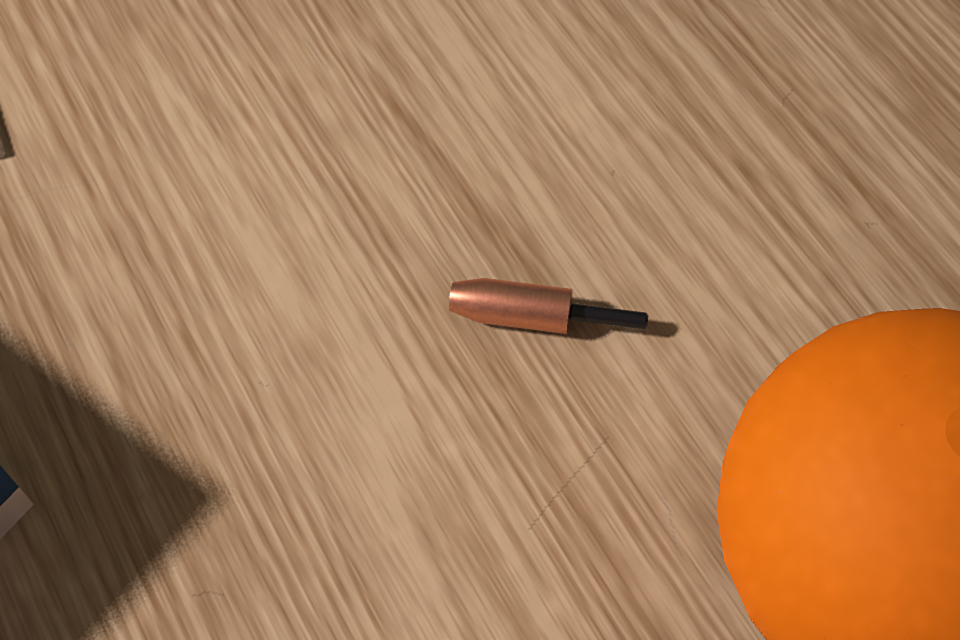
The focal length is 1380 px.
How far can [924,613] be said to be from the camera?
0.226 m

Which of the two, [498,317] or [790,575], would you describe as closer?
[790,575]

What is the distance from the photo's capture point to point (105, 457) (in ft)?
1.020

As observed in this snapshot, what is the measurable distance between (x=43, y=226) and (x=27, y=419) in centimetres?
5.3

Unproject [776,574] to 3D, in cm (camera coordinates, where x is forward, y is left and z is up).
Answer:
(24.1, -5.2, -4.4)

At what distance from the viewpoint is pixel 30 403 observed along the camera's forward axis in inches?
12.52

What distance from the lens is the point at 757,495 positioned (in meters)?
0.246

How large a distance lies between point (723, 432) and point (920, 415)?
7.9cm

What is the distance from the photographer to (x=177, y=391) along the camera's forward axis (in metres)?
0.318

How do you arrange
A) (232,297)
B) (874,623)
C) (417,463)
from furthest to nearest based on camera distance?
(232,297)
(417,463)
(874,623)

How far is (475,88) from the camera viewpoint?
1.175ft

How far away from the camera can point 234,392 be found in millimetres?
318

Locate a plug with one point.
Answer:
[532, 306]

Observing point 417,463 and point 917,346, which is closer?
point 917,346

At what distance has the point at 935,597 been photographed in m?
0.225

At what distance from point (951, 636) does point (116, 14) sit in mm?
266

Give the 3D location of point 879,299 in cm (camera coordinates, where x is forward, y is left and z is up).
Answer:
(32.4, -9.3, 0.5)

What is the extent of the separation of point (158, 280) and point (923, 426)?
18.4 cm
